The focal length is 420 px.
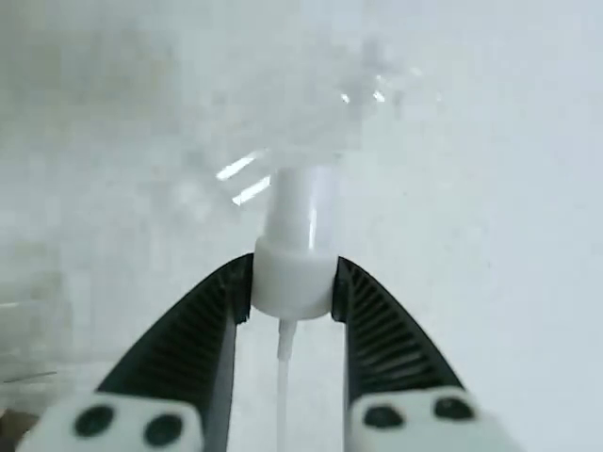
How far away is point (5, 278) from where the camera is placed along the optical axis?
193 mm

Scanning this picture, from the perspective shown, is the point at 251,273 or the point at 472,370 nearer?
the point at 251,273

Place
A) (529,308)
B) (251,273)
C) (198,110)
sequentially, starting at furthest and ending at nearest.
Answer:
1. (529,308)
2. (198,110)
3. (251,273)

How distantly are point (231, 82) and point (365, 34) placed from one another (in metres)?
0.076

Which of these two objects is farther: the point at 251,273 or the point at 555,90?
the point at 555,90

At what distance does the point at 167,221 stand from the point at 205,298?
0.357 ft

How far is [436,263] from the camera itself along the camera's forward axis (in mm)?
248

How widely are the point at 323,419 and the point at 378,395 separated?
18.0 centimetres

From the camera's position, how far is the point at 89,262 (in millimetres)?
202

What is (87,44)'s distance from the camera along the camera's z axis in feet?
0.638

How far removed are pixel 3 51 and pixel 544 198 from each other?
295mm

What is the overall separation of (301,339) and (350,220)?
7.1cm

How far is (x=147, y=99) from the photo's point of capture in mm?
202

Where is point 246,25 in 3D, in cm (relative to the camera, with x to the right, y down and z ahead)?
(-3.2, -9.9, 21.1)

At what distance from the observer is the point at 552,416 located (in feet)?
0.924

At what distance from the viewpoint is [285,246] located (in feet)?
0.415

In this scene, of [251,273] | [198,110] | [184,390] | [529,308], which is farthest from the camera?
[529,308]

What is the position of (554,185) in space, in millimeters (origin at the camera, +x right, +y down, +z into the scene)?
(149, -25, 262)

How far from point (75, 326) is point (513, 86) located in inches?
10.56

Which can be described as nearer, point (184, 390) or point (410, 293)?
point (184, 390)

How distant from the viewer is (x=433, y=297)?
0.819 feet

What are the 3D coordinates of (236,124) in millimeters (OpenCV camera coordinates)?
(-37, -51, 213)

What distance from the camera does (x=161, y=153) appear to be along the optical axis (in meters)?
0.206
